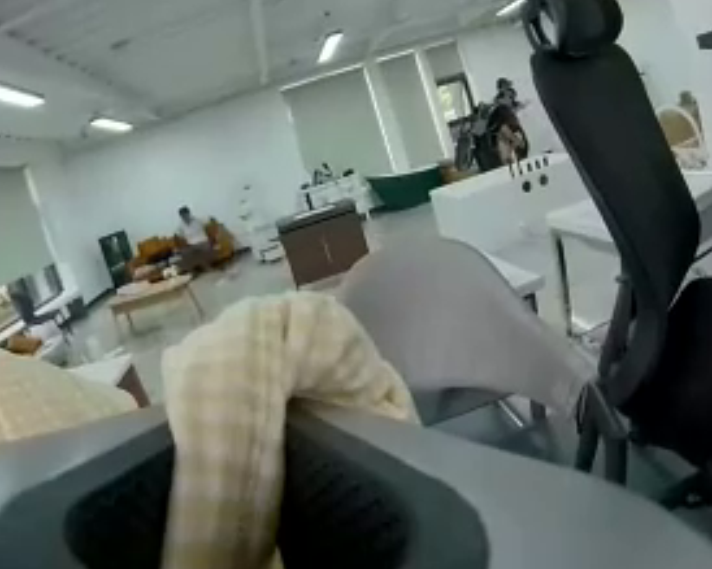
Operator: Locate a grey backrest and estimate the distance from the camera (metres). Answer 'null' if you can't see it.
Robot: (474,313), 0.66 meters
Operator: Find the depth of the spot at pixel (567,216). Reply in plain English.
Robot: Maybe 1.51 meters.
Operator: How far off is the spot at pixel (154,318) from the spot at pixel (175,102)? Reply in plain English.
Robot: Roughly 2.73 meters in a straight line.
